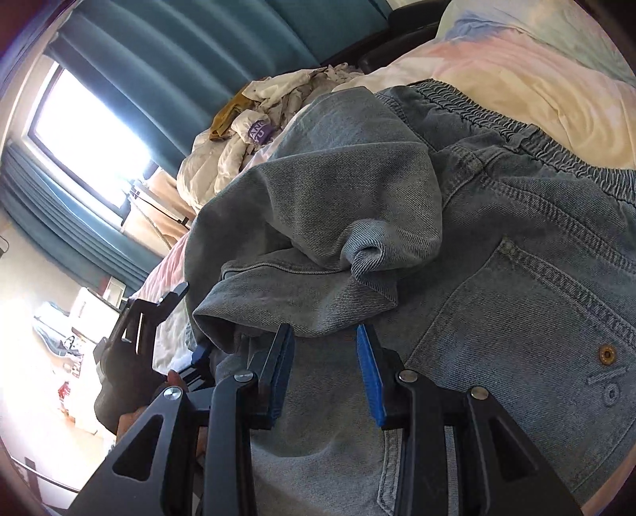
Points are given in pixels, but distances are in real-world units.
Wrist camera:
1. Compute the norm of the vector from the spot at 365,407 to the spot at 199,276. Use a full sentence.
The direct distance between the spot at 365,407 and the spot at 199,276 works out to 20.3 centimeters.
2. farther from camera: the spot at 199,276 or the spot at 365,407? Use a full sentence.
Of the spot at 199,276 and the spot at 365,407, the one with the larger depth is the spot at 199,276.
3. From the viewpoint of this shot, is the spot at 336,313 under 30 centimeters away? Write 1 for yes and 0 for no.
1
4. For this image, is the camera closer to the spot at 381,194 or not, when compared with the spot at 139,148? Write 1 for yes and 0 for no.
1
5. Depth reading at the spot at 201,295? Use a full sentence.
In this image, the depth of the spot at 201,295 is roughly 24.4 centimeters.
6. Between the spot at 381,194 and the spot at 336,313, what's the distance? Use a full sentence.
The spot at 336,313 lies at a distance from the spot at 381,194 of about 8.5 centimeters.
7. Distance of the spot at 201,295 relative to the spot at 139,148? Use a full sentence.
Measured in 3D, the distance from the spot at 139,148 to the spot at 201,295 is 151.2 centimeters.
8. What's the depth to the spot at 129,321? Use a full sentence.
The picture puts the spot at 129,321 at a depth of 16.5 centimeters.
